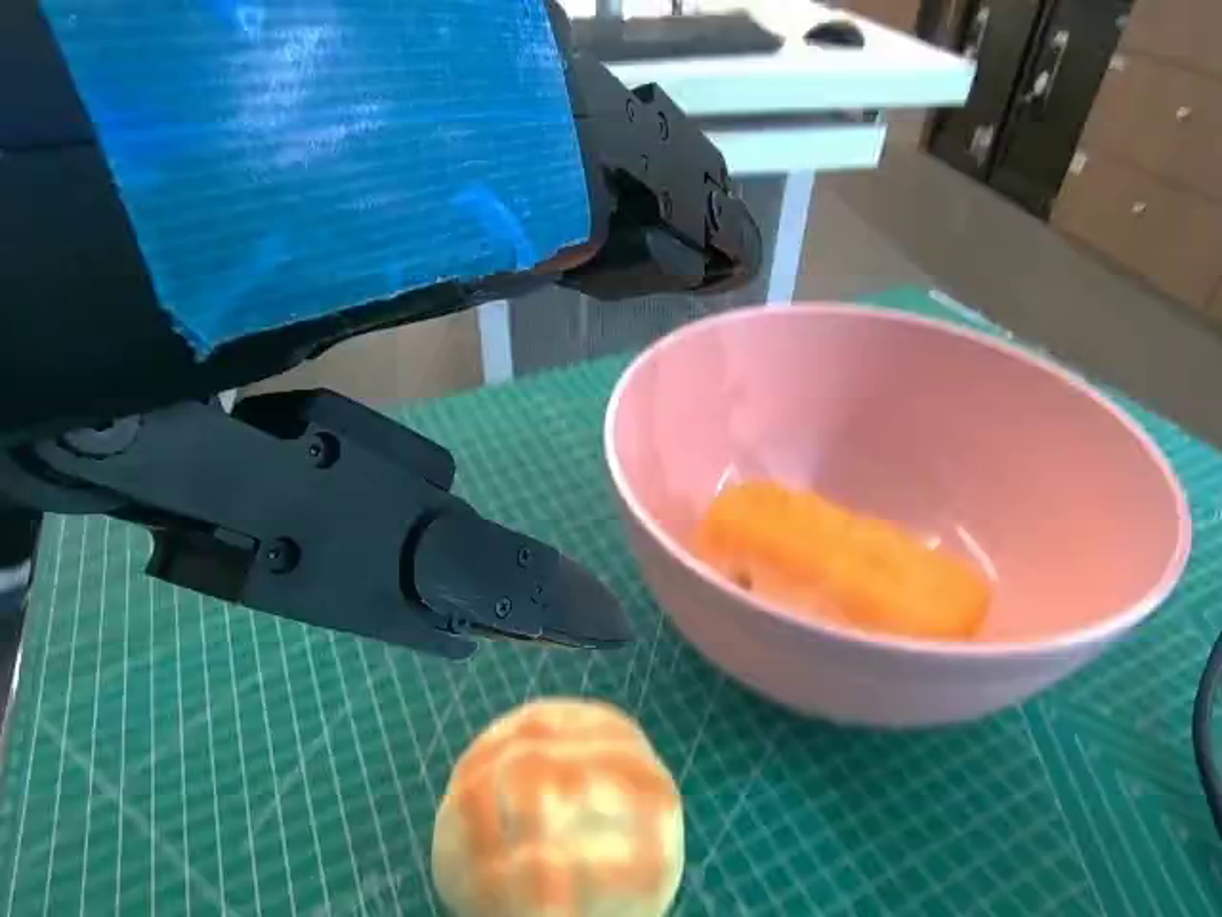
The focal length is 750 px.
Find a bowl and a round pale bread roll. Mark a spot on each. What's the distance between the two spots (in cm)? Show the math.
Bowl: pixel (930, 425), depth ≈ 33.3 cm
Round pale bread roll: pixel (562, 810), depth ≈ 20.0 cm
Difference across the image ≈ 19.1 cm
Depth difference = 33.3 − 20.0 = 13.3 cm
Distance = √(difference across the image² + depth difference²) = √(19.1² + 13.3²) = 23.3 cm
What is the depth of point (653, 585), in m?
0.256
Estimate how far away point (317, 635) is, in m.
0.307
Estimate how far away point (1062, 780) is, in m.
0.268
